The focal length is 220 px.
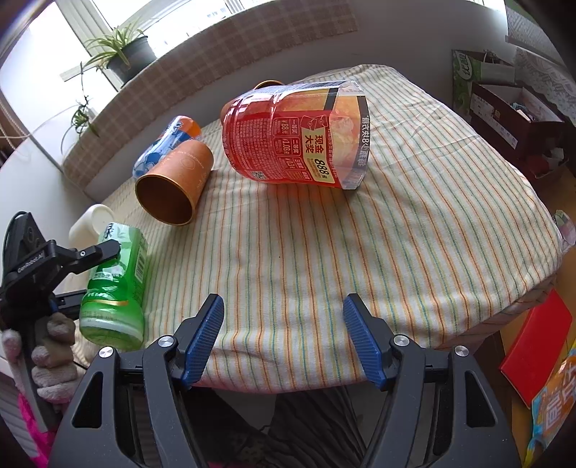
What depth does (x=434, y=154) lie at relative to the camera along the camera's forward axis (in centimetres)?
14.5

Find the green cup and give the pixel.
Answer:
(115, 284)

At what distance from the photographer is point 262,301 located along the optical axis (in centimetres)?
14.3

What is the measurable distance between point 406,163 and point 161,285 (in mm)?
246

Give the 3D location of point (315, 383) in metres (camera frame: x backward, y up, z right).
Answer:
(-0.104, -0.080, 0.018)

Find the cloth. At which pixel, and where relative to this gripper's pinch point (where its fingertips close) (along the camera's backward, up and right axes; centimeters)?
(324, 252), offset (-1.4, 2.8, 2.5)

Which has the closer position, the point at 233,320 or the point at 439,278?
the point at 439,278

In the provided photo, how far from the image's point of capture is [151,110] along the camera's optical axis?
1.305ft

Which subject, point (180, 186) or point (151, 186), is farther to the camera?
point (151, 186)

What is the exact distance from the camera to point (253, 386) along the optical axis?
4.67 inches

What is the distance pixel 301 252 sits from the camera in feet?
0.495

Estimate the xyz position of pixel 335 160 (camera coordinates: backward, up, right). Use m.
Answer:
(-0.117, 0.045, 0.029)

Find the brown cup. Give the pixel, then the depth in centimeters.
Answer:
(176, 183), 17.7 centimeters

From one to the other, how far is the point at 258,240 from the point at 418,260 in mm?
116

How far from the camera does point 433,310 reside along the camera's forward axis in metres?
0.096

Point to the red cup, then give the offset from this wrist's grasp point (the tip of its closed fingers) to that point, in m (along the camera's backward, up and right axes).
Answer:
[291, 133], offset (0.009, 0.099, 0.003)

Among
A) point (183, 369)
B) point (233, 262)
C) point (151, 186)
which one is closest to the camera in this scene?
point (183, 369)

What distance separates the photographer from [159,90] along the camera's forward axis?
0.363 metres

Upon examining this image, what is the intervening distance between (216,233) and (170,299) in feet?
0.243

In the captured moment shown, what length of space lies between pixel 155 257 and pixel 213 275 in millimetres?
96

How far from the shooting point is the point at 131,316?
0.484 feet
